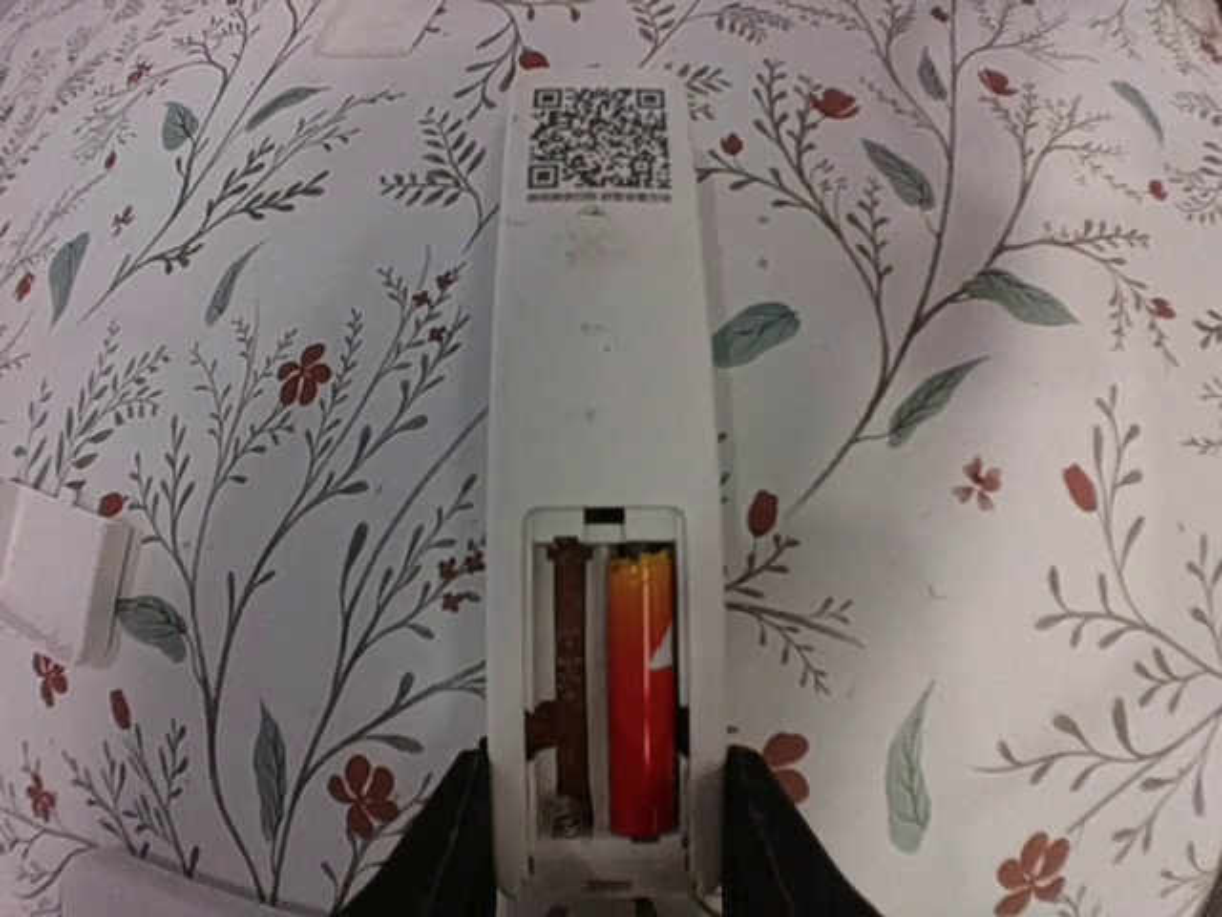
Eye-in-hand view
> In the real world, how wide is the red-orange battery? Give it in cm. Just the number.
1.0
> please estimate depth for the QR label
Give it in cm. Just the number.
10.9
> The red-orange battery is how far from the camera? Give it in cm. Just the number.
9.0
